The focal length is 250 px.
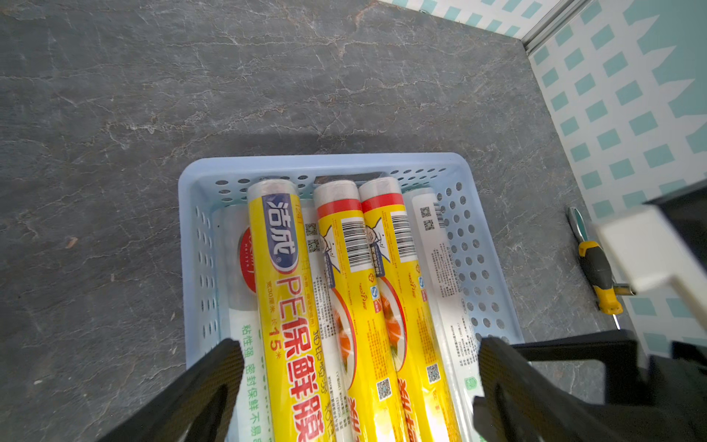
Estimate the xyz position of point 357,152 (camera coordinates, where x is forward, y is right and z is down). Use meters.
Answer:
(0.313, 0.003, -0.074)

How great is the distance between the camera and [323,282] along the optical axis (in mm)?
209

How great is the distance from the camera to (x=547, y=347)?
0.156 meters

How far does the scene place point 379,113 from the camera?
1.128 ft

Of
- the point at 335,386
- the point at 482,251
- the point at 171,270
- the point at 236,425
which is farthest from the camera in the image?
the point at 482,251

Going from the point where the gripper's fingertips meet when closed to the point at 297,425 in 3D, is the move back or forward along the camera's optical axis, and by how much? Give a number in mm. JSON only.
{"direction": "forward", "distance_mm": 50}

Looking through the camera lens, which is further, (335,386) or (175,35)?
(175,35)

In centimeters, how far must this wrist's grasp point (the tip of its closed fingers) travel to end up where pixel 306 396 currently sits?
8.3

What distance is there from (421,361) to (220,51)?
0.359 m

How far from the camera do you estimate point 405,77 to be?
382 millimetres

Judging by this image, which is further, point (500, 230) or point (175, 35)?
point (500, 230)

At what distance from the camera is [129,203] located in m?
0.215

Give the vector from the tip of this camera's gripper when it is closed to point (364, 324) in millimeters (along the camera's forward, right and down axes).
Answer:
(86, 6, 25)

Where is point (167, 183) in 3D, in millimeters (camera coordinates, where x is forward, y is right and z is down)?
(229, -174, -27)

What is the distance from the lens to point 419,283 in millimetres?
203

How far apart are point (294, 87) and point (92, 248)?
244mm

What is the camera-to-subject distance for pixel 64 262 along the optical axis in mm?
190

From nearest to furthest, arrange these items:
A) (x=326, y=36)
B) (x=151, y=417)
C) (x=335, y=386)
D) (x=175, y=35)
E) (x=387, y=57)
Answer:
(x=151, y=417) < (x=335, y=386) < (x=175, y=35) < (x=326, y=36) < (x=387, y=57)

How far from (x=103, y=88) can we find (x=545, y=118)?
68.2 cm

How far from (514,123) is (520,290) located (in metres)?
0.287

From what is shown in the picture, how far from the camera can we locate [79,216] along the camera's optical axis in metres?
0.201

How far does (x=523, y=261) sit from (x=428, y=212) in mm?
207

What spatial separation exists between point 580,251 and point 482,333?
0.967 ft

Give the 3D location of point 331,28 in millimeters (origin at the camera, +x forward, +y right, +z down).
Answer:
(354, -34, -250)

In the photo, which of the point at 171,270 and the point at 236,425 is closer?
the point at 236,425

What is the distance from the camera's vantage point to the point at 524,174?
1.397 feet

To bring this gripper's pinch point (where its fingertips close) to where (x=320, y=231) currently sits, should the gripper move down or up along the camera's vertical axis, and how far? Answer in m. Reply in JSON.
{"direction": "up", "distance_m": 0.037}
